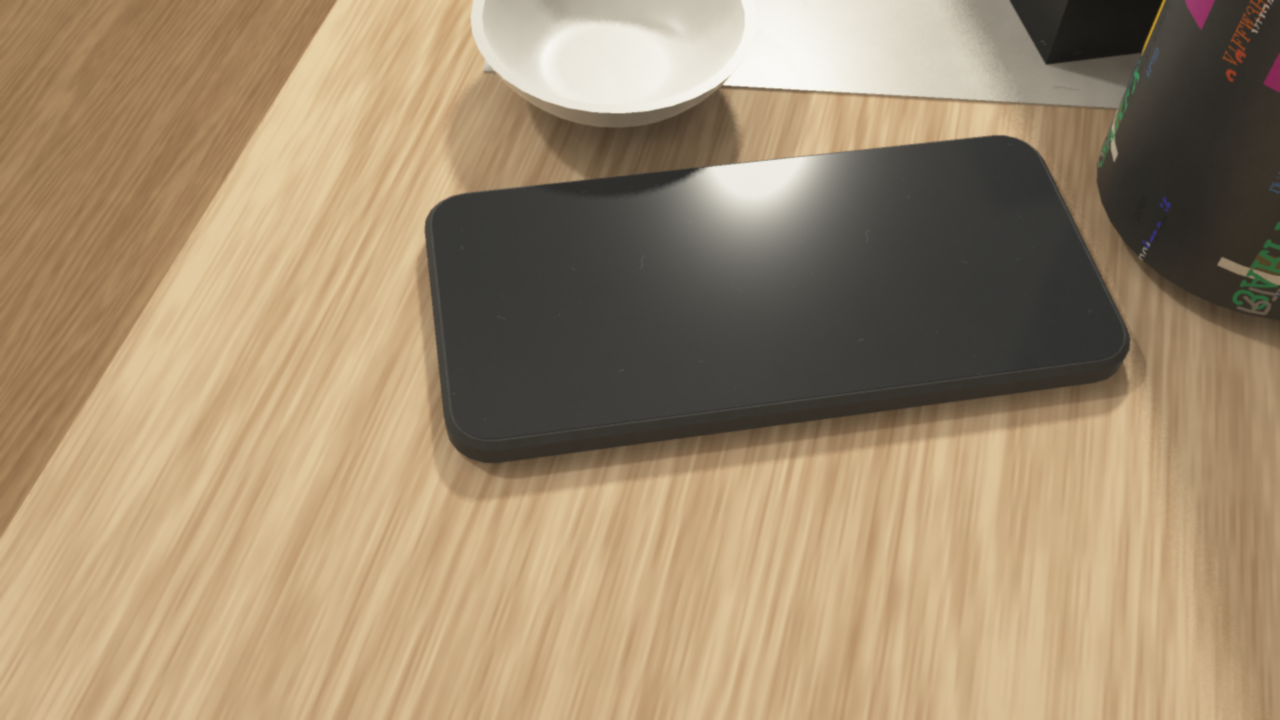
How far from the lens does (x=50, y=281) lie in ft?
4.127

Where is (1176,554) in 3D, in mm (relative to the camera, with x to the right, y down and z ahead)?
(115, 42, 282)

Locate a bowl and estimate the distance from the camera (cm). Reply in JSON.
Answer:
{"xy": [614, 54], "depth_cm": 36.6}

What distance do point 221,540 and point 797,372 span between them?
0.427ft

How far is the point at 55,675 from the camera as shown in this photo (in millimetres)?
260

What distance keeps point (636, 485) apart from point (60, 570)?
0.121 m

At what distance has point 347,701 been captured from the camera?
25.8cm

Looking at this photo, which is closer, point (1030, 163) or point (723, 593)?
point (723, 593)

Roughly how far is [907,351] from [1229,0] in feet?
0.323

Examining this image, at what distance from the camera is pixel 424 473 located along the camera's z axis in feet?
0.950

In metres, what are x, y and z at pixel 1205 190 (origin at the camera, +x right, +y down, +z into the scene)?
(0.127, -0.038, 0.296)

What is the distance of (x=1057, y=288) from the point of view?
0.314 meters

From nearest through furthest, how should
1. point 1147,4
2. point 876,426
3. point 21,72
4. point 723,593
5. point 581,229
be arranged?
point 723,593, point 876,426, point 581,229, point 1147,4, point 21,72

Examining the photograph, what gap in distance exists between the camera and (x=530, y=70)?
359 mm

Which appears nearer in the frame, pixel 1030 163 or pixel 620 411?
pixel 620 411

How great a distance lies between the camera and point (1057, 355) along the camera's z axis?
0.303 metres

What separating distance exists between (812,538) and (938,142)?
120 millimetres

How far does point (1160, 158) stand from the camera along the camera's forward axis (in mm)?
304
